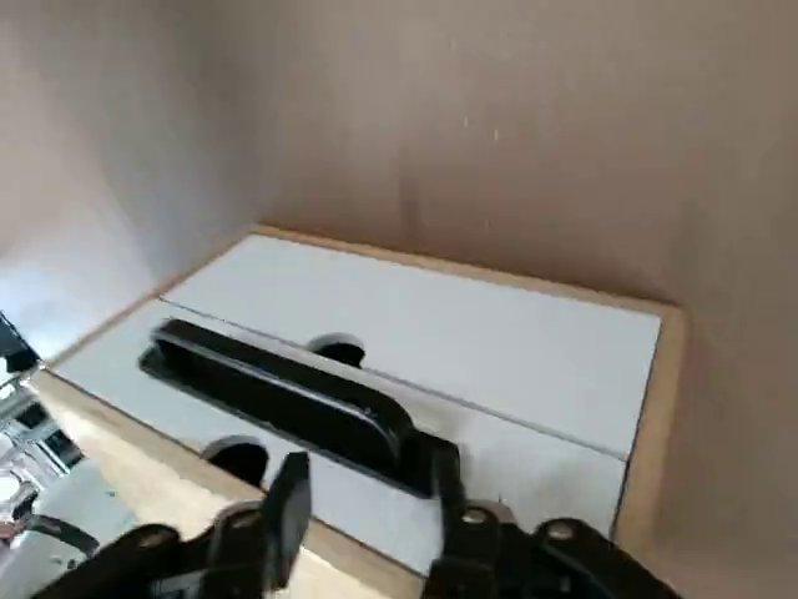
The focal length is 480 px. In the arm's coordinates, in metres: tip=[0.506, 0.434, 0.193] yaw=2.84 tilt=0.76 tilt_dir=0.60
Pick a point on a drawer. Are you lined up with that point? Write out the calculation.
Drawer: pixel (555, 365)
Going straight down, the gripper lands at: (550, 214)
Offset right in the picture ≈ 0.032 m
Offset up in the picture ≈ -0.043 m
Picture right, in the arm's axes = (cos(yaw), sin(yaw)) = (cos(2.84), sin(2.84)) = (-0.955, 0.297)
Picture up, in the arm's axes = (-sin(yaw), cos(yaw)) = (-0.297, -0.955)
Move = offset right * picture right + offset up * picture up = 0.032 * (-0.955, 0.297) + (-0.043) * (-0.297, -0.955) = (-0.018, 0.051) m
Goal = tip + move = (0.506, 0.434) + (-0.018, 0.051) = (0.488, 0.485) m
Distance to move = sqrt((-0.018)^2 + 0.051^2) = 0.054 m
Lined up (within 0.02 m)? 0.054 >= 0.02, so no
